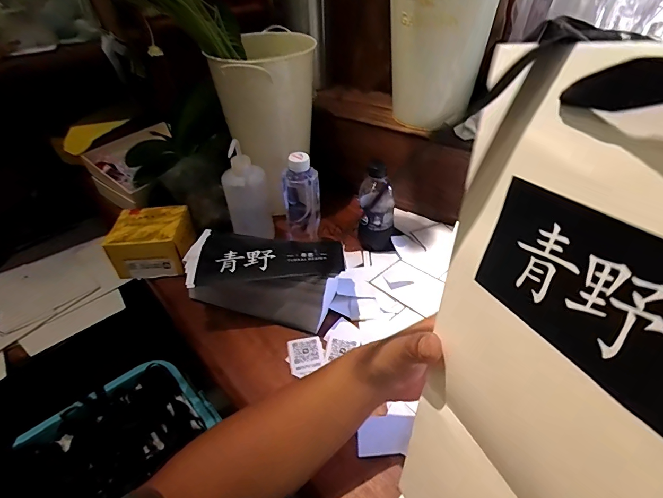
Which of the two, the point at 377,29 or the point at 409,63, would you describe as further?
the point at 377,29

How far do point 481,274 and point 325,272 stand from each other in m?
0.299

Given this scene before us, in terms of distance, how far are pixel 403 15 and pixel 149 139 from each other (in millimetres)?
496

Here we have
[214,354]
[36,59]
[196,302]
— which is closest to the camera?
[214,354]

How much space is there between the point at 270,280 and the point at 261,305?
0.053 m

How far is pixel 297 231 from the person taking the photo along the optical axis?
2.172 feet

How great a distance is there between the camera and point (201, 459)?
0.368m

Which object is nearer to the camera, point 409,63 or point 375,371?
point 375,371

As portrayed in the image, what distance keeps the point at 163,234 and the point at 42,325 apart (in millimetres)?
511

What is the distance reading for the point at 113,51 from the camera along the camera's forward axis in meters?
0.898

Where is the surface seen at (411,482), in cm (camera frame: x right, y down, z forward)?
(6.3, 18.5, 31.2)

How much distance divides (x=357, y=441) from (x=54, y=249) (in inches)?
43.60

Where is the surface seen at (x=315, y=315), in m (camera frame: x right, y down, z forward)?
(-0.022, 0.092, 0.543)

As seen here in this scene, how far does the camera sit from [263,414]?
378 mm

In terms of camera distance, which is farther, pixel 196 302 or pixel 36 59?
pixel 36 59

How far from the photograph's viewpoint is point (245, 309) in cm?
57.9

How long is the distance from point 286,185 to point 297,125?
14.0 centimetres

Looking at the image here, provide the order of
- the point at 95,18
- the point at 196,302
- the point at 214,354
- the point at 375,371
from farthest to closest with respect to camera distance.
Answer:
the point at 95,18 → the point at 196,302 → the point at 214,354 → the point at 375,371

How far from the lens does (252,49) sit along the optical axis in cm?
68.3

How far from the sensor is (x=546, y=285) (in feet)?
0.675

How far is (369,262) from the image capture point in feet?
2.200

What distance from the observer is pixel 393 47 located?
2.153 ft

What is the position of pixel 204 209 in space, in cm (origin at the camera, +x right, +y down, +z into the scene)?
(-22.1, -6.9, 68.9)
